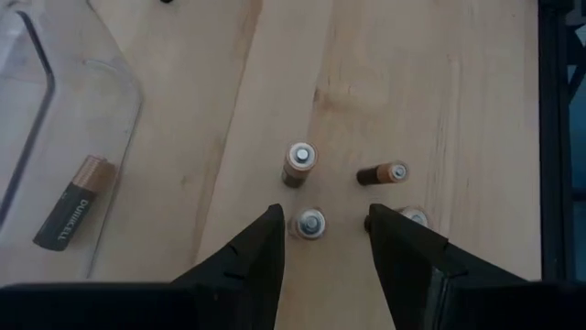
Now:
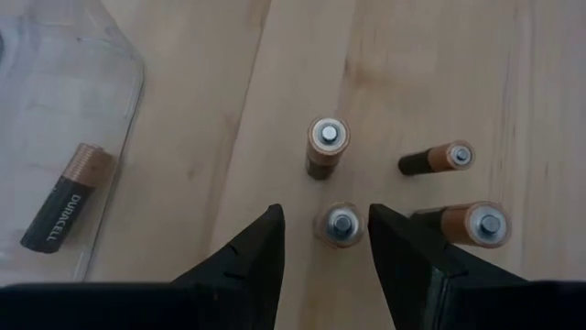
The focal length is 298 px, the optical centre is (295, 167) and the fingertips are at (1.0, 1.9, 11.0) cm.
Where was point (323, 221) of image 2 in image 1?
[297, 221]
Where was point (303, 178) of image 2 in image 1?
[279, 187]
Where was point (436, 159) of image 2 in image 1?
[382, 174]
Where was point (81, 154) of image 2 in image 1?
[88, 164]
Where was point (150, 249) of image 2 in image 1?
[148, 248]
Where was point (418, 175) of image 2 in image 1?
[370, 185]
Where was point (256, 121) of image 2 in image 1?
[240, 139]
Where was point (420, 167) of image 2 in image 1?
[372, 179]
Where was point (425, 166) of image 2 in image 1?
[375, 179]
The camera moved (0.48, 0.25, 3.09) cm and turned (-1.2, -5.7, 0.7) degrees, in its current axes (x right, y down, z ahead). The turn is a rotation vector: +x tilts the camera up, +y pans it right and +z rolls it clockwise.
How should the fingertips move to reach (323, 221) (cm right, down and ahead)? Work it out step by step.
Same point in image 1: (297, 221)
Lens distortion: small
Corrected for the turn = (297, 221) rotated by (1.2, 5.7, -0.7) degrees = (327, 215)
Parallax in y = 215 - 221 = -6 px, too small to triangulate
Estimated depth ≈ 9.1 cm
Right of the camera = (x - centre x) · depth / focal length = (323 - 295) · 9.1 / 298 = 0.9 cm
Down from the camera = (y - centre y) · depth / focal length = (221 - 167) · 9.1 / 298 = 1.6 cm
From the fingertips = (right, down, depth) - fingertips = (0.9, 1.6, 9.1) - (1.0, 1.9, 11.0) = (-0.1, -0.3, -1.9) cm
Between the fingers? yes
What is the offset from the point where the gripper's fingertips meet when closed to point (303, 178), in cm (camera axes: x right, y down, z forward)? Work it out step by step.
Same point in image 1: (279, 187)
Lens distortion: small
Corrected for the turn = (279, 187) rotated by (1.2, 5.7, -0.7) degrees = (309, 181)
Parallax in x = 309 - 303 = 6 px, too small to triangulate
Estimated depth ≈ 14.2 cm
Right of the camera = (x - centre x) · depth / focal length = (303 - 295) · 14.2 / 298 = 0.4 cm
Down from the camera = (y - centre y) · depth / focal length = (178 - 167) · 14.2 / 298 = 0.5 cm
From the fingertips = (right, down, depth) - fingertips = (0.4, 0.5, 14.2) - (1.0, 1.9, 11.0) = (-0.6, -1.4, 3.2) cm
Between the fingers? no
